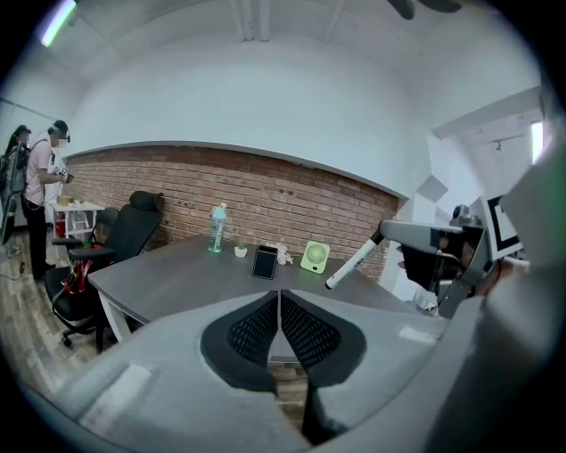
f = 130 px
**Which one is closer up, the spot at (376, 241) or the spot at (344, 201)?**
The spot at (376, 241), I think.

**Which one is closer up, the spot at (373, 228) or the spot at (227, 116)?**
The spot at (227, 116), I think.

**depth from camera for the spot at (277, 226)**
Around 103.9 cm.

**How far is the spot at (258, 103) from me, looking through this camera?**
Estimated at 79.0 cm.

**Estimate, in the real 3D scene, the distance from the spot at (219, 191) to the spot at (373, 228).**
That's roughly 137.0 cm.

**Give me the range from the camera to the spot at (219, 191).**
The camera is 97.7 cm from the spot at (219, 191).

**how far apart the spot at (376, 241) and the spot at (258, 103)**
117.3 cm

